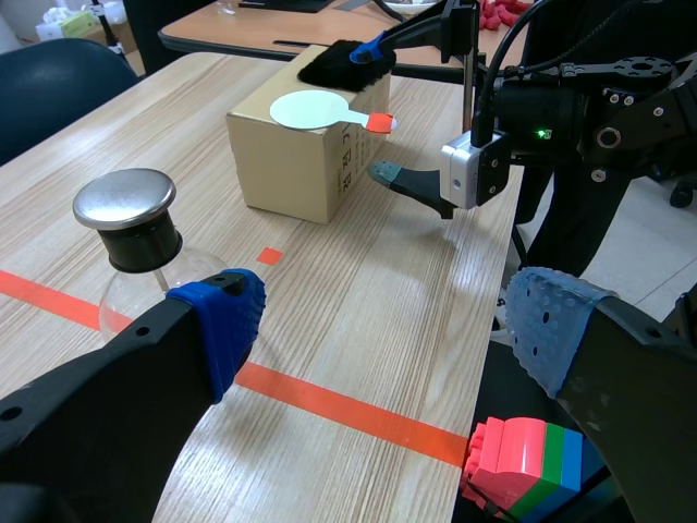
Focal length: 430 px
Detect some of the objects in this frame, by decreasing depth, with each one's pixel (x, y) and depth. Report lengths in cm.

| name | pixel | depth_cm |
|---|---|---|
| cardboard box | [122, 32] | 174.7 |
| dark blue chair | [45, 87] | 58.8 |
| black fluffy brush | [333, 68] | 41.5 |
| cardboard box | [307, 175] | 39.0 |
| white paddle | [301, 109] | 37.8 |
| colorful toy block | [528, 467] | 22.6 |

